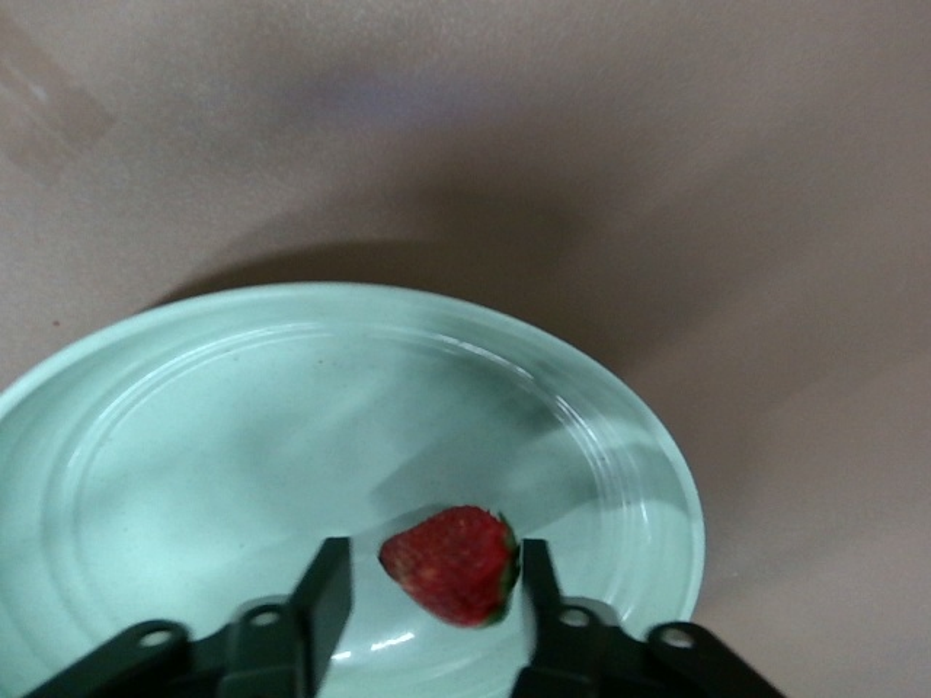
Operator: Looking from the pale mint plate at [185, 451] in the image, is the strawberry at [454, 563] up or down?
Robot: down
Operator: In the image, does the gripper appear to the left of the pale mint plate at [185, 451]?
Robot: nope
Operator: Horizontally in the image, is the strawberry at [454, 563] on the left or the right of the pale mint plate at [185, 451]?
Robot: right
